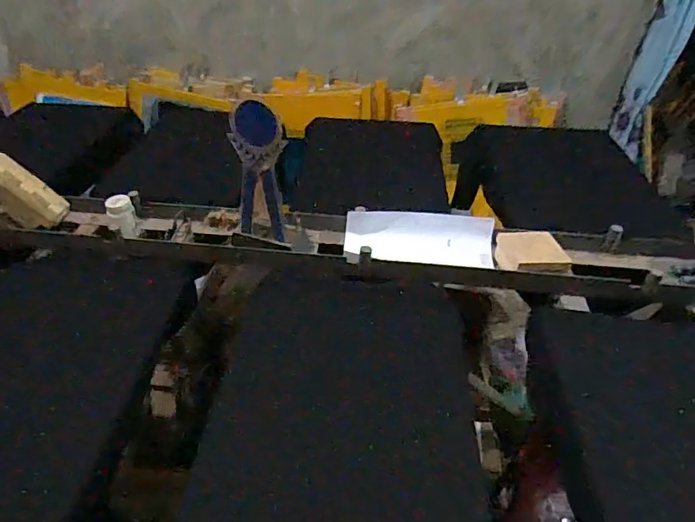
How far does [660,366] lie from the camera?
993mm

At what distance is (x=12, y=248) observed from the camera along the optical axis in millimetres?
1129

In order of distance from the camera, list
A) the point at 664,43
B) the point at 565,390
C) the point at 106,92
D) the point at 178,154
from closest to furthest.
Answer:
the point at 565,390, the point at 178,154, the point at 664,43, the point at 106,92

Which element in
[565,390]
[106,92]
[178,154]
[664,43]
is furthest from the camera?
[106,92]

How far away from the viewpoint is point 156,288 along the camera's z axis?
1.06 m

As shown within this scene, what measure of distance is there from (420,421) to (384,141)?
96.1 centimetres

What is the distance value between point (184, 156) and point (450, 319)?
117.6 cm

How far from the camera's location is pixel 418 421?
3.531 ft

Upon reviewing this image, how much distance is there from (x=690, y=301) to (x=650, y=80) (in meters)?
1.59

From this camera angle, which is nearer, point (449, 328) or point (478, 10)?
point (449, 328)

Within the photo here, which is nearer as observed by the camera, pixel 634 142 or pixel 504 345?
pixel 504 345

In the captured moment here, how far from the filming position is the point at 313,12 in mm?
2353

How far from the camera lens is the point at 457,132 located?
2.29 metres

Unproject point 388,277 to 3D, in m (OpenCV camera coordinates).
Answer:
(0.091, 0.038, 1.133)

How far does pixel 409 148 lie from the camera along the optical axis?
166.0 cm

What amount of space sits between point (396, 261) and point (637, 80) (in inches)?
70.38

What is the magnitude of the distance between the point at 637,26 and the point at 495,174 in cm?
109.6

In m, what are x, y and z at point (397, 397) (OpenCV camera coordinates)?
(0.109, 0.305, 1.101)

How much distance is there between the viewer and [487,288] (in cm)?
109.4

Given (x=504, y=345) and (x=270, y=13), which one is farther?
(x=270, y=13)

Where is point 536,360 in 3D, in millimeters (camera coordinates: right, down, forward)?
(388, 207, 1055)

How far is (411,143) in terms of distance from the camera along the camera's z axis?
1.66 m

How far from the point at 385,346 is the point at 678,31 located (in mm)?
1968
